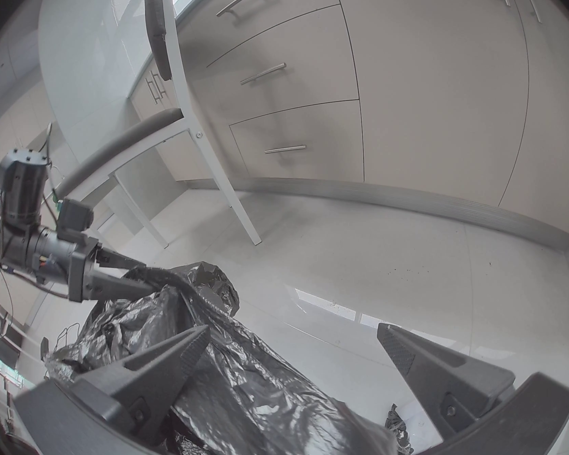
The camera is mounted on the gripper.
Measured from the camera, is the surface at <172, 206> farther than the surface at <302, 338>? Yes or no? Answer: Yes.
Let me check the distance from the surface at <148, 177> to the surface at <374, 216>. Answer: About 1312 millimeters.
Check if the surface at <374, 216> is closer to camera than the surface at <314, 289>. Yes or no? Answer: No.
